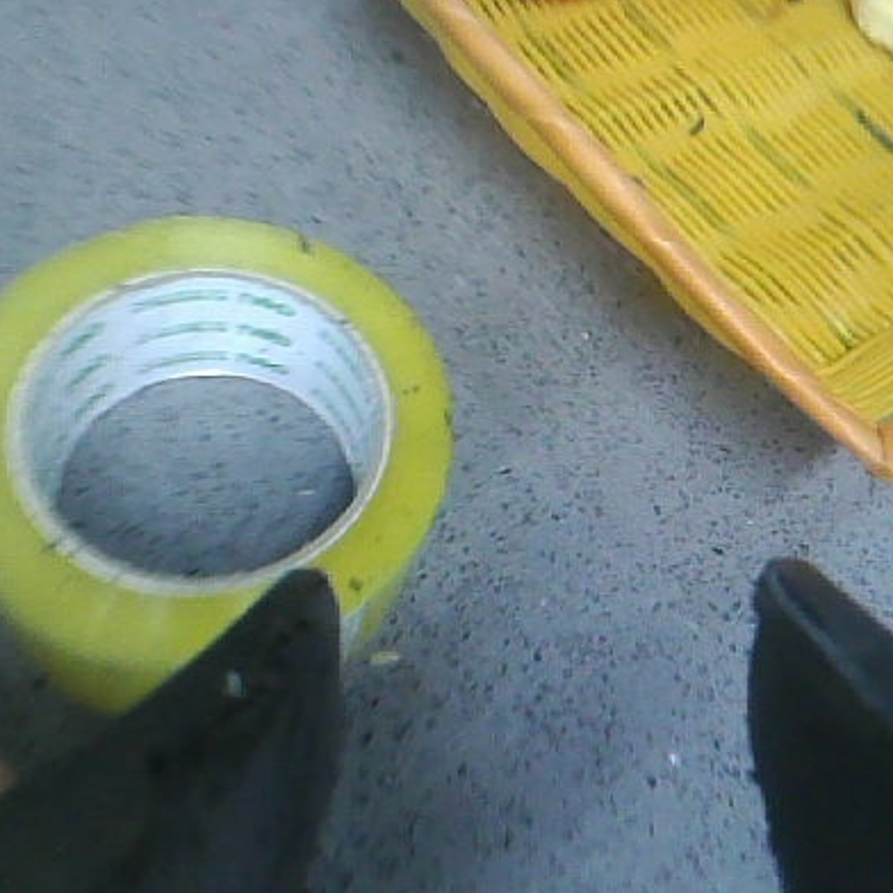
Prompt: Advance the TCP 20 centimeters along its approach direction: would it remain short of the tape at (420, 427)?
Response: No

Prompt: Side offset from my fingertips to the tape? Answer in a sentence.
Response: Relative to the jaws, the side-to-side position of the tape is 2.8 centimeters to the left.

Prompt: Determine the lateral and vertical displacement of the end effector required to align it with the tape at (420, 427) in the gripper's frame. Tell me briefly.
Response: Move 2.8 centimeters to the left and 3.5 centimeters down.

